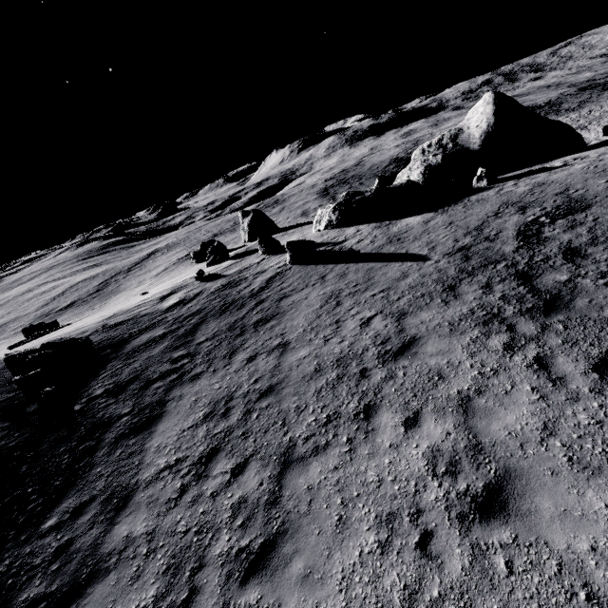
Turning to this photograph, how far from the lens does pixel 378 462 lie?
623 centimetres

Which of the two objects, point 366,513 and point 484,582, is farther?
point 366,513

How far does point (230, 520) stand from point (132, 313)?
15373 mm

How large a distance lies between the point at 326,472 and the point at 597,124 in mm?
62546

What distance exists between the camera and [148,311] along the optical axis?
18172mm

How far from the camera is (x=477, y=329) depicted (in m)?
8.53

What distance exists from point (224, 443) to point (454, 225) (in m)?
14.2

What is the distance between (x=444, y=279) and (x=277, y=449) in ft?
27.1

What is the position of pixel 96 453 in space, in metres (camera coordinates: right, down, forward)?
(-6.03, 4.35, 8.84)

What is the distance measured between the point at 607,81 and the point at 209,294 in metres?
110

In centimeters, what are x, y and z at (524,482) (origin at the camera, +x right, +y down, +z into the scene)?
(373, 301, 514)

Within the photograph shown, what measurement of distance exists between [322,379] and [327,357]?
91 centimetres

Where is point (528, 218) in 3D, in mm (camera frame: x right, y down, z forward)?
(9810, -3712, 13273)

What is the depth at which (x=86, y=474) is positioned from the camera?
828 cm

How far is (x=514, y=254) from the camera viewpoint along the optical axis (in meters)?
11.2

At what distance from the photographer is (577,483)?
4.90 meters

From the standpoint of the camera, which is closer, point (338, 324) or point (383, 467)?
point (383, 467)

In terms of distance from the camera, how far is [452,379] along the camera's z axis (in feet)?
24.2

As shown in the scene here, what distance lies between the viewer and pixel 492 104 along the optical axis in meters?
26.0

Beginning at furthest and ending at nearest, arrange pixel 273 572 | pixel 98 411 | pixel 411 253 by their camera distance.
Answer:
pixel 411 253, pixel 98 411, pixel 273 572

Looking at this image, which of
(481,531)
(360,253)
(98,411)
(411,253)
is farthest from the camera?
(360,253)

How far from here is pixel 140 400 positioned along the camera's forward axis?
10.5 metres

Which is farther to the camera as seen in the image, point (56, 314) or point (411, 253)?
point (56, 314)
